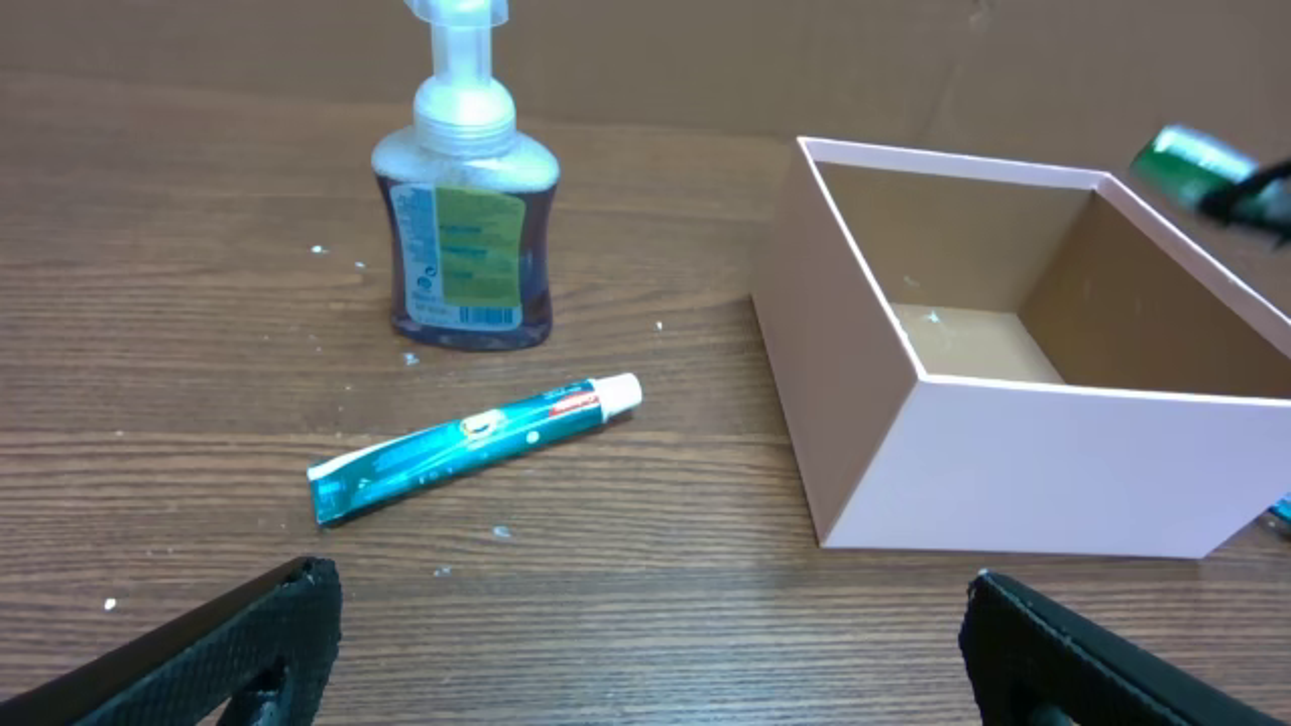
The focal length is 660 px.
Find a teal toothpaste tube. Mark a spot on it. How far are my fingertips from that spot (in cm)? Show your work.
Where the fingertips would meet: at (640, 597), depth ~ 9.5 cm
Teal toothpaste tube: at (396, 466), depth ~ 26.8 cm
Forward = object depth - fingertip depth = 26.8 - 9.5 = 17.3 cm
Right of the fingertips ~ -10.2 cm
Down from the fingertips ~ 0.8 cm
Distance = sqrt(forward**2 + right**2 + down**2) = sqrt(17.3**2 + (-10.2)**2 + 0.8**2) = 20.1 cm
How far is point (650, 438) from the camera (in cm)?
31.4
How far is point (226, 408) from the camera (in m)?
0.29
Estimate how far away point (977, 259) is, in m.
0.40
